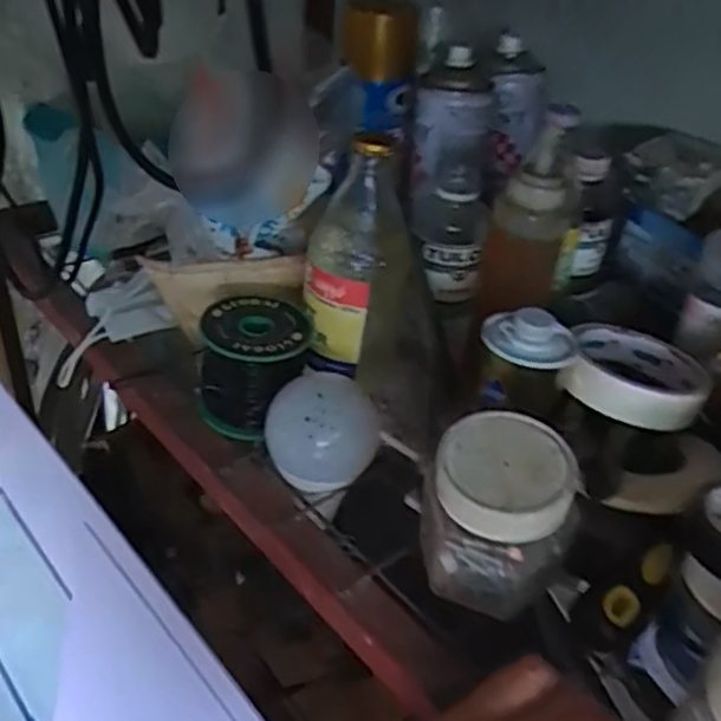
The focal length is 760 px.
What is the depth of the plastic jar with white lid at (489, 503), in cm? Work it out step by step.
Edge pixels: (503, 410), (503, 621)
True size ≈ 10.6 cm
Size in the image = 621 − 410 = 211 px
Distance = focal length × true size ÷ size in the image = 760 × 10.6 ÷ 211 = 38.2 cm
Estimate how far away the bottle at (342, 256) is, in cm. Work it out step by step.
Edge pixels: (367, 135), (322, 369)
True size ≈ 15.1 cm
Size in the image = √((367 − 322)² + (369 − 135)²) = 238 px
Distance = focal length × true size ÷ size in the image = 760 × 15.1 ÷ 238 = 48.2 cm
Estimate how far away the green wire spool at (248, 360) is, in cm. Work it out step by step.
Edge pixels: (254, 296), (254, 441)
True size ≈ 9.4 cm
Size in the image = 441 − 296 = 145 px
Distance = focal length × true size ÷ size in the image = 760 × 9.4 ÷ 145 = 49.3 cm
